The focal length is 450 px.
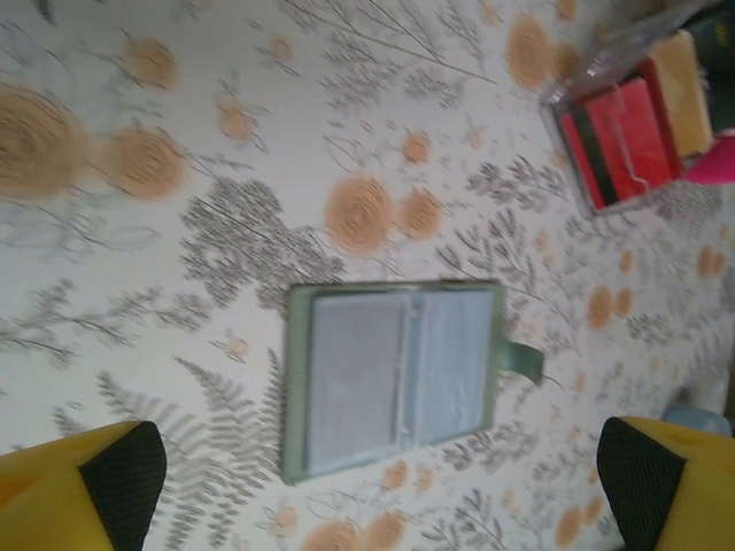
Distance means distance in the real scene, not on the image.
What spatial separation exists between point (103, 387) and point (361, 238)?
0.453 feet

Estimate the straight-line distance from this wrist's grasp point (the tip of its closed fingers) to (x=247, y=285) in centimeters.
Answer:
13.6

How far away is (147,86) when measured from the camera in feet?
0.585

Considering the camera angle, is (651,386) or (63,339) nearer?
(63,339)

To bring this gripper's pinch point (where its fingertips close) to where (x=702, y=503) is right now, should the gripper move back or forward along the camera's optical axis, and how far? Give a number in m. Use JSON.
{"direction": "back", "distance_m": 0.029}

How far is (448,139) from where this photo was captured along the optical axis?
0.270 metres

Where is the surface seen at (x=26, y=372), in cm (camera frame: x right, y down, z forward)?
(-13.0, 3.6, 16.7)

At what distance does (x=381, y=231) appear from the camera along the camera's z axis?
0.822ft

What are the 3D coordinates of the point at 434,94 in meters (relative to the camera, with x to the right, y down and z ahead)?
(0.037, -0.106, 0.260)

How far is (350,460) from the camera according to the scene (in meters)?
0.254

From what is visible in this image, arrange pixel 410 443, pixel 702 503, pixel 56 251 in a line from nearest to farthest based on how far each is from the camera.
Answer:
1. pixel 702 503
2. pixel 56 251
3. pixel 410 443

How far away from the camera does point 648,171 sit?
322 millimetres

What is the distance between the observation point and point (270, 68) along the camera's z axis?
8.07 inches

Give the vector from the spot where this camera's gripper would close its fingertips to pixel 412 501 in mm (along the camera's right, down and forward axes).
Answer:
(25, 112, 196)

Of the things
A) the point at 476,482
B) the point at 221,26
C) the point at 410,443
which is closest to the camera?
the point at 221,26

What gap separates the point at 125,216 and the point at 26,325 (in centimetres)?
5.4

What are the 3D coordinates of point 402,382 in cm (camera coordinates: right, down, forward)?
(1.8, 6.3, 26.3)

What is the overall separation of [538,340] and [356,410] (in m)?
0.169

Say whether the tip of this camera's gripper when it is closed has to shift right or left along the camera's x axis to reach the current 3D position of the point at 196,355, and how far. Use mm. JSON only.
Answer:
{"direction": "left", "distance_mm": 81}

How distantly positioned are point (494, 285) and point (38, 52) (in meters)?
0.262

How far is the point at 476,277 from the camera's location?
0.975 feet

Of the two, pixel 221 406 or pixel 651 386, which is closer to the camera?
pixel 221 406

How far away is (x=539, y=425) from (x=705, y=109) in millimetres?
264

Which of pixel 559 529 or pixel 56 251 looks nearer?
pixel 56 251

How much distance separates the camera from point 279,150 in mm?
212

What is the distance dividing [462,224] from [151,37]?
0.192 m

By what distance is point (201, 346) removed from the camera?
0.203 meters
